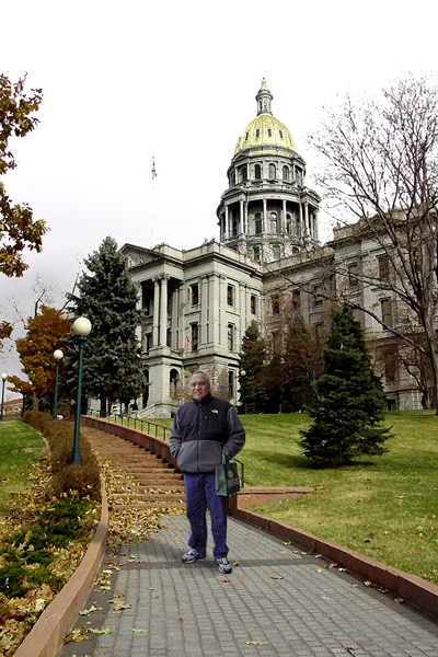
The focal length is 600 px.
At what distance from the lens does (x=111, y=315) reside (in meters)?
37.6

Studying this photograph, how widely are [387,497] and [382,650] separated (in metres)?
7.11

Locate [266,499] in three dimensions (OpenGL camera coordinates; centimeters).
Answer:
(97, -349, -1214)

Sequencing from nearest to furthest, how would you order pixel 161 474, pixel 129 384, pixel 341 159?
pixel 161 474, pixel 341 159, pixel 129 384

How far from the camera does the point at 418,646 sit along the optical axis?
15.1 feet

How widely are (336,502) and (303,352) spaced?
32673mm

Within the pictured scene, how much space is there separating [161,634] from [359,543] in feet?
12.6

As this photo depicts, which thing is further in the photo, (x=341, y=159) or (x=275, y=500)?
(x=341, y=159)

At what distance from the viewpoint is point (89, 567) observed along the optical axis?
5.94m

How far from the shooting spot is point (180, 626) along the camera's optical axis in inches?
194

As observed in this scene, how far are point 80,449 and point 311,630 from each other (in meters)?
9.64

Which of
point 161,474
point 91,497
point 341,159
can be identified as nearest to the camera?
point 91,497

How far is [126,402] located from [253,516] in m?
28.5

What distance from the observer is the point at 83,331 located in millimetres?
14711

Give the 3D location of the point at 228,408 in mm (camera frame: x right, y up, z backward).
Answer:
(114, -984, -7285)

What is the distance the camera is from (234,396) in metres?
59.1

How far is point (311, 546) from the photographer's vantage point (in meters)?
8.11

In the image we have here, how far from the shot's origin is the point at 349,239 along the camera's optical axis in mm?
33344

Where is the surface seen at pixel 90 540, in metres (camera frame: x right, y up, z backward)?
(-1.55, -2.55, -7.18)

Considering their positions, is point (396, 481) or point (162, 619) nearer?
point (162, 619)

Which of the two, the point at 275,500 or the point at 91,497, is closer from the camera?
the point at 91,497

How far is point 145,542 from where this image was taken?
8633 mm

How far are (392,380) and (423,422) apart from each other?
2027 centimetres
